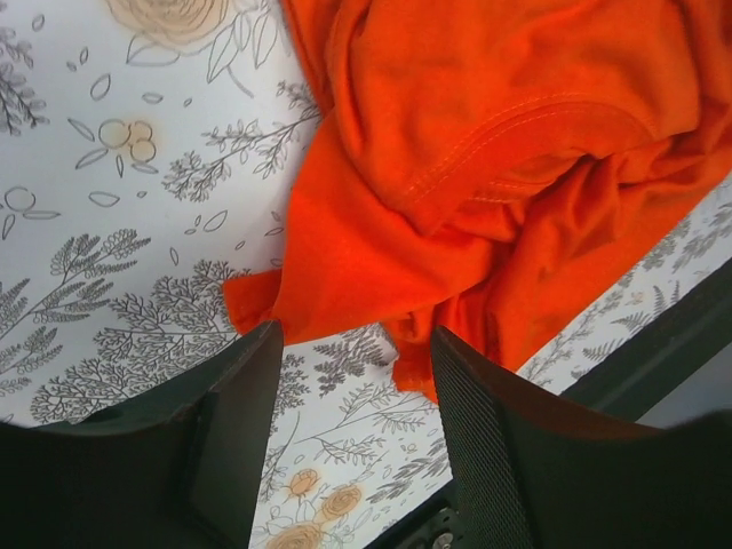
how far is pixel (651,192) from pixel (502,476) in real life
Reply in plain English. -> Measured point to point, pixel (502,476) and pixel (651,192) are 0.202 m apart.
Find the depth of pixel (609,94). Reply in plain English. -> The depth at pixel (609,94) is 0.176 m.
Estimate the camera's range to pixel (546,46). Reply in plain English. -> From the lens, pixel (546,46) is about 0.163 m away.
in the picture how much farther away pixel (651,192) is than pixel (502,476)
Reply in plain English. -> The extra depth of pixel (651,192) over pixel (502,476) is 0.144 m.
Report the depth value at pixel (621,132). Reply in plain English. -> Judging by eye, pixel (621,132) is 0.191 m from the camera.
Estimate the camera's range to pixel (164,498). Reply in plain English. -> Pixel (164,498) sits 0.063 m from the camera.
